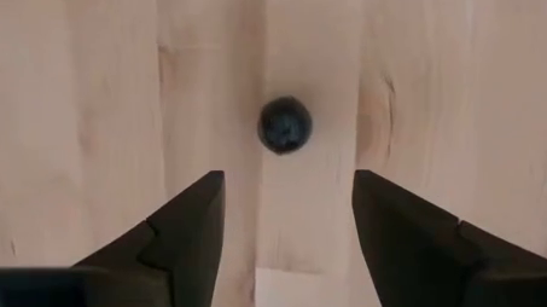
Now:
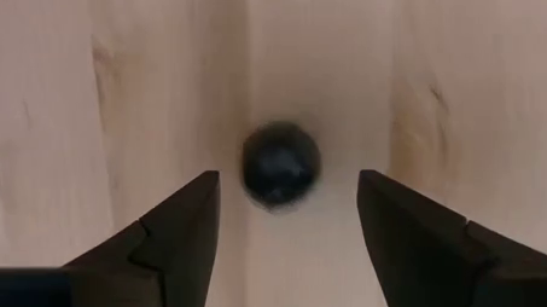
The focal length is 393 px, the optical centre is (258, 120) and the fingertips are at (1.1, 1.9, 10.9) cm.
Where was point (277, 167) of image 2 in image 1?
[283, 127]
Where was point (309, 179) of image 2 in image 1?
[304, 136]
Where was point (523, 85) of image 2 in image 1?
[444, 78]
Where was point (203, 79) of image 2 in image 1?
[233, 65]
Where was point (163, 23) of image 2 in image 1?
[208, 24]
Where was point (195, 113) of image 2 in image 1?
[227, 89]
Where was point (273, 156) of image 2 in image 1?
[280, 119]
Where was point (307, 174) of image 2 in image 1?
[302, 132]
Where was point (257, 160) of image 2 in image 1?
[270, 121]
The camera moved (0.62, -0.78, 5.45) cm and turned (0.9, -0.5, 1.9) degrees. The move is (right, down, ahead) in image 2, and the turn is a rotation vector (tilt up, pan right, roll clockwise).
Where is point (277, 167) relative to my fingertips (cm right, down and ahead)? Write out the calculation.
Same point in image 1: (283, 127)
Lens distortion: small
Without the rotation = (283, 127) rotated by (-0.9, 0.5, -1.9) degrees = (287, 132)
Shift in y = 132 - 167 = -35 px
Pixels from centre = 132 - 120 = 12 px
Depth = (focal length * move down - pixels from centre * move ahead) / shift = (393 * (-0.78) - 12 * 5.45) / (-35) = (-306.54 - 65.4) / (-35) = -371.94 / (-35) = 10.6 cm
Right of the camera = (x - centre x) * depth / focal length = (277 - 258) * 10.6 / 393 = 0.5 cm
Down from the camera = (y - centre y) * depth / focal length = (167 - 120) * 10.6 / 393 = 1.3 cm
From the fingertips = (right, down, depth) - fingertips = (0.5, 1.3, 10.6) - (1.1, 1.9, 10.9) = (-0.6, -0.6, -0.3) cm
Between the fingers? yes
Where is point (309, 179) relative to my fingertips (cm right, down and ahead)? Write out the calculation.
Same point in image 1: (304, 136)
Lens distortion: small
Without the rotation = (304, 136) rotated by (-0.9, 0.5, -1.9) degrees = (308, 141)
Shift in y = 141 - 179 = -38 px
Pixels from centre = 141 - 120 = 21 px
Depth = (focal length * move down - pixels from centre * move ahead) / shift = (393 * (-0.78) - 21 * 5.45) / (-38) = (-306.54 - 114.45) / (-38) = -420.99 / (-38) = 11.1 cm
Right of the camera = (x - centre x) * depth / focal length = (309 - 258) * 11.1 / 393 = 1.4 cm
Down from the camera = (y - centre y) * depth / focal length = (179 - 120) * 11.1 / 393 = 1.7 cm
From the fingertips = (right, down, depth) - fingertips = (1.4, 1.7, 11.1) - (1.1, 1.9, 10.9) = (0.3, -0.2, 0.2) cm
Between the fingers? yes
